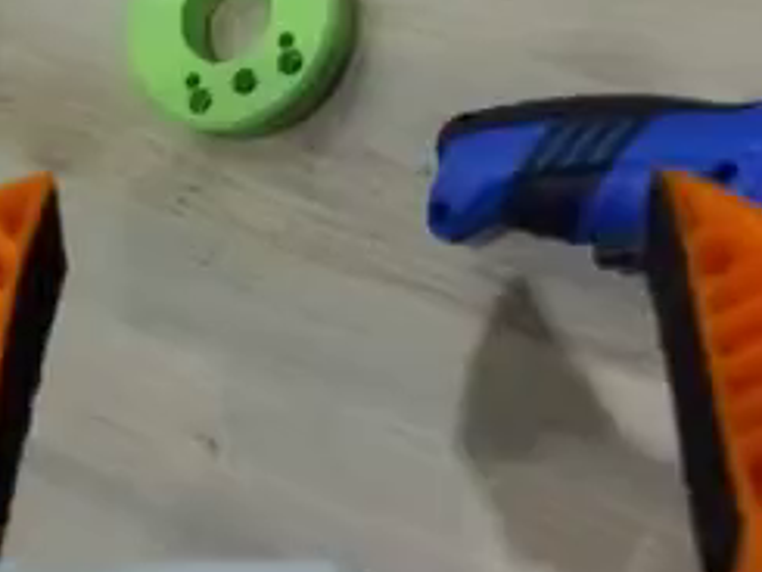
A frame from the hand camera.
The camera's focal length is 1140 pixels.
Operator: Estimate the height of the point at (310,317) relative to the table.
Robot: 0 millimeters
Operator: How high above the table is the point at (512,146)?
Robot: 37 millimeters
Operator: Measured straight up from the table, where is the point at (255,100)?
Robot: 21 millimeters
